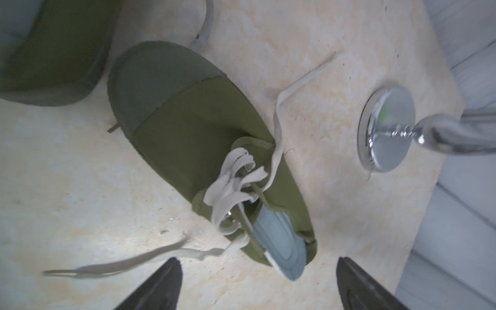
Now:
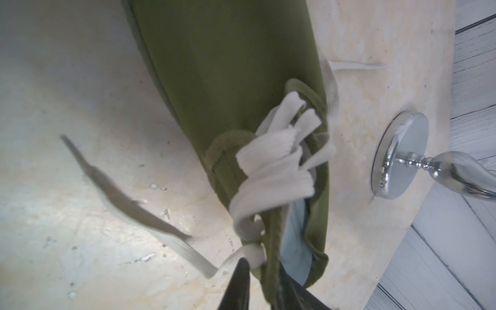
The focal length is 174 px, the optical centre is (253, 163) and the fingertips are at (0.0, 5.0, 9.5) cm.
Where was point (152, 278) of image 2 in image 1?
[186, 277]
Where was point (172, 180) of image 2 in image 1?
[182, 211]
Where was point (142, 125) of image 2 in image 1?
[154, 185]
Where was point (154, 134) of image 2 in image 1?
[163, 188]
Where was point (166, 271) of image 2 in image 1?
[194, 271]
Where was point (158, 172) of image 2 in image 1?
[172, 209]
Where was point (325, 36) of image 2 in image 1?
[269, 72]
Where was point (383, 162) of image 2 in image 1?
[366, 141]
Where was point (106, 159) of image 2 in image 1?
[140, 211]
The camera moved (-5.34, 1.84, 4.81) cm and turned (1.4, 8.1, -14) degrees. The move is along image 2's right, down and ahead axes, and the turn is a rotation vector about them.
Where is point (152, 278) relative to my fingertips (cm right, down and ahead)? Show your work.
In image 1: (186, 277)
Lens distortion: small, but non-square pixels can throw off triangulation
Estimated depth ≈ 13.2 cm
Right of the camera ≈ -7.8 cm
Down from the camera ≈ 8.2 cm
From the fingertips = (right, down, depth) − fingertips = (-7.8, 8.2, 13.2) − (0.0, 5.0, 9.5) = (-7.8, 3.2, 3.7) cm
Between the fingers? no
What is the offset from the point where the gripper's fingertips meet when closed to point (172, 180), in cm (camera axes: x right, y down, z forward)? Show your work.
In image 1: (182, 211)
Lens distortion: small
Without the rotation = (182, 211) rotated by (-1.4, -8.1, 14) degrees = (140, 196)
Parallax in x = 140 − 172 = -32 px
Pixels from centre = 140 − 253 = -113 px
Depth = (focal length × move right − pixels from centre × move ahead) / parallax = (174 × (-5.34) − (-113) × 4.81) / (-32) = (-929.16 − (-543.53)) / (-32) = -385.63 / (-32) = 12.1 cm
Right of the camera = (x − centre x) × depth / focal length = (172 − 253) × 12.1 / 174 = -5.6 cm
Down from the camera = (y − centre y) × depth / focal length = (180 − 163) × 12.1 / 174 = 1.2 cm
From the fingertips = (right, down, depth) − fingertips = (-5.6, 1.2, 12.1) − (0.0, 5.0, 9.5) = (-5.6, -3.8, 2.6) cm
Between the fingers? no
